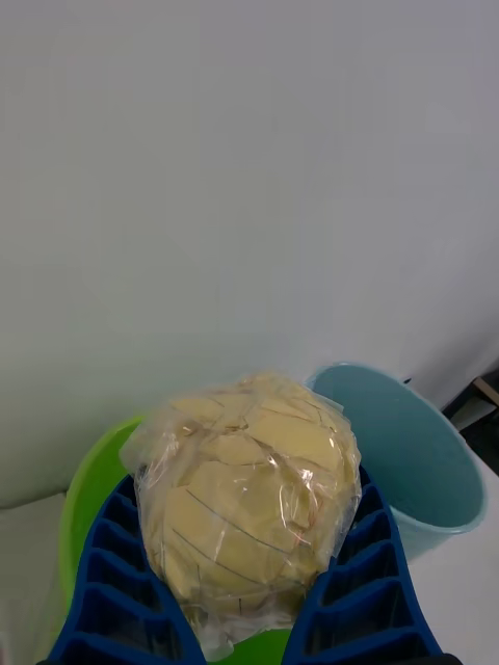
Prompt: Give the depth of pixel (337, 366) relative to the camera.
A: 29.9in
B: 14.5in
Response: B: 14.5in

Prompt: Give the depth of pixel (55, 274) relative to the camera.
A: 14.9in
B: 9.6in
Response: B: 9.6in

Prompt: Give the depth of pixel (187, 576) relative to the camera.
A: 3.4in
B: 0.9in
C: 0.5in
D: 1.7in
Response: A: 3.4in

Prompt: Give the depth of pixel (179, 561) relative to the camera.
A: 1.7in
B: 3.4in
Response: B: 3.4in

